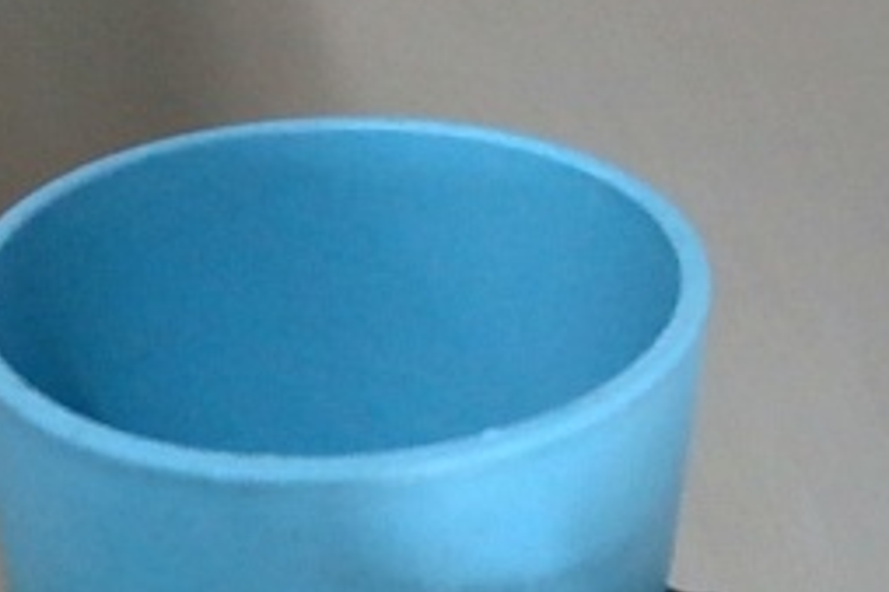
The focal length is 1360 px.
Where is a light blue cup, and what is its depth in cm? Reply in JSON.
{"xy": [330, 394], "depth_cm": 18.7}
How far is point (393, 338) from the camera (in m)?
0.18
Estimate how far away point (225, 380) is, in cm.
18.3
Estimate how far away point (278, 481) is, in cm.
11.5
